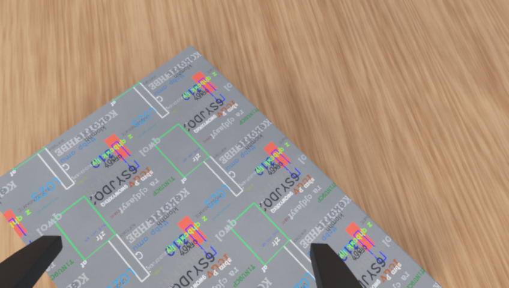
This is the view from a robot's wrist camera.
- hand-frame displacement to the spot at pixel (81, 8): 8.5 centimeters left, 9.9 centimeters up and 12.5 centimeters forward.
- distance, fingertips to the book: 3.2 centimeters.
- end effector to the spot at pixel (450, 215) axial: 5.0 centimeters.
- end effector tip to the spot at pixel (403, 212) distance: 12.6 centimeters.
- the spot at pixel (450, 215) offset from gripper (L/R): 14.4 centimeters right.
